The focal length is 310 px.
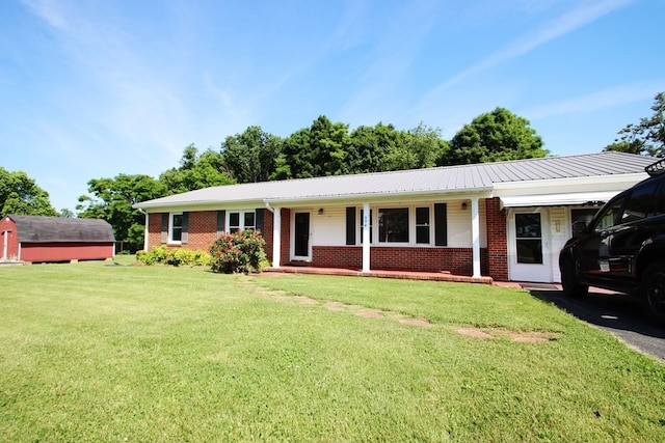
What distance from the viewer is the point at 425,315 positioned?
515 cm

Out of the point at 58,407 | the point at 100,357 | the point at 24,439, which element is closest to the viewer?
the point at 24,439

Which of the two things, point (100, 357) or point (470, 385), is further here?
point (100, 357)

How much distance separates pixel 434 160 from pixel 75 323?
104ft

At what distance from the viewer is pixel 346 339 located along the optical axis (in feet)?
12.9

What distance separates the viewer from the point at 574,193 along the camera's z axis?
911cm

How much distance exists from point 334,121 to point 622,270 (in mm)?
33030

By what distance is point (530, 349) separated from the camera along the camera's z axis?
3.57 m

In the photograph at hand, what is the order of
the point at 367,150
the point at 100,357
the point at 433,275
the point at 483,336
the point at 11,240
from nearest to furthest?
the point at 100,357
the point at 483,336
the point at 433,275
the point at 11,240
the point at 367,150

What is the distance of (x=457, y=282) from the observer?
917 centimetres

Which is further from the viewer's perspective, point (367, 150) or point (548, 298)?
point (367, 150)

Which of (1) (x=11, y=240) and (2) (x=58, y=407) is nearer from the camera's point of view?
(2) (x=58, y=407)

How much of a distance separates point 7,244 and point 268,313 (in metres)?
26.0

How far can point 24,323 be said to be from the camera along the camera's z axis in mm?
4809

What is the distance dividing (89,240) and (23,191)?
3473cm

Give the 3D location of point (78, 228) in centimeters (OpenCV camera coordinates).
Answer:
(-1819, 52, 2223)

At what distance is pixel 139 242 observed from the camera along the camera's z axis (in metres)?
28.5

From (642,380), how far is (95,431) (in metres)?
4.46

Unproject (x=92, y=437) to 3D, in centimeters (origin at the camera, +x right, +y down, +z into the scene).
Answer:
(-161, 145, 209)

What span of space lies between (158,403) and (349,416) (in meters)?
1.53

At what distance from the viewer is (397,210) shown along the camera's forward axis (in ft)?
39.1

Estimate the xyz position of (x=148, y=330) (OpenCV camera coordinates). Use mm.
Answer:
(-2589, 1531, 4359)

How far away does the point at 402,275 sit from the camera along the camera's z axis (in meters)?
9.97
